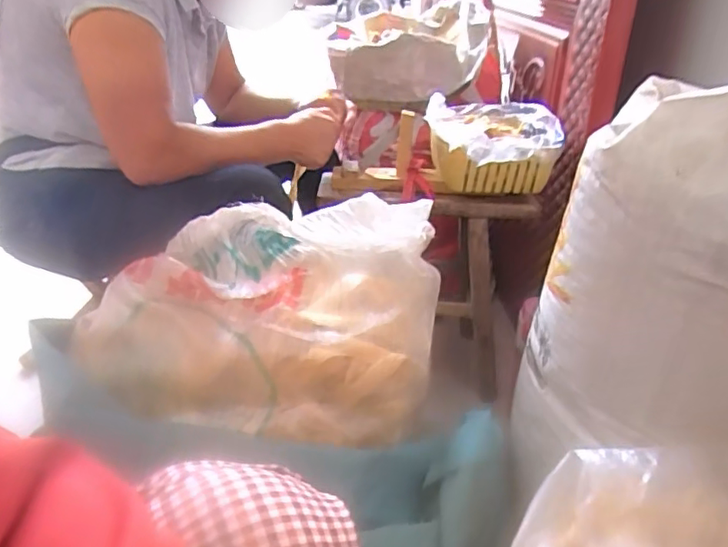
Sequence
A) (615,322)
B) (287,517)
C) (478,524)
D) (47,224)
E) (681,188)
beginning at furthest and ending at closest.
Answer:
(47,224)
(478,524)
(615,322)
(681,188)
(287,517)

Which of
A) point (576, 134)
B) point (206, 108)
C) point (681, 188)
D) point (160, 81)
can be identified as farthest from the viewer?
point (206, 108)

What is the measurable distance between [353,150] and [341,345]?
670mm

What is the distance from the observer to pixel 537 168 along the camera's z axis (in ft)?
2.906

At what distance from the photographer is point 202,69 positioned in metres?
0.965

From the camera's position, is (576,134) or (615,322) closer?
(615,322)

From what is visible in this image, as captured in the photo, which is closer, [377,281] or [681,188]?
[681,188]

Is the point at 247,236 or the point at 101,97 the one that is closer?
the point at 247,236

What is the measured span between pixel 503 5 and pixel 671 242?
0.969 m

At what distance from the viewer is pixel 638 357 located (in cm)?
55.9

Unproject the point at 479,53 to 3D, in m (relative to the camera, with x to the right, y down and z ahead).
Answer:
(0.221, -0.422, 1.137)

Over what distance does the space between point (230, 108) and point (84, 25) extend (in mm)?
454

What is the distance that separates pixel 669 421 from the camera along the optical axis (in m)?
0.565

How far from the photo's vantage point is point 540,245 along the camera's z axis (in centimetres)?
116.6

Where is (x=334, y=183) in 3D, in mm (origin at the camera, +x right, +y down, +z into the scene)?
(-49, -149, 973)

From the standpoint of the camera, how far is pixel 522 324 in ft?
3.124

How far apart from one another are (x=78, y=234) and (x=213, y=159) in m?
0.258

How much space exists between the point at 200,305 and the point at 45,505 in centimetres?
45.1

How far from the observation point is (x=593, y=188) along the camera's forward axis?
0.563 m

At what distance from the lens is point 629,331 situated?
0.554m

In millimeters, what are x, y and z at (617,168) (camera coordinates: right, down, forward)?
(221, -92, 527)

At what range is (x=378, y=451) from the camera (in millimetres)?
650

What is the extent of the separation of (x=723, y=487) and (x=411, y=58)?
873 mm
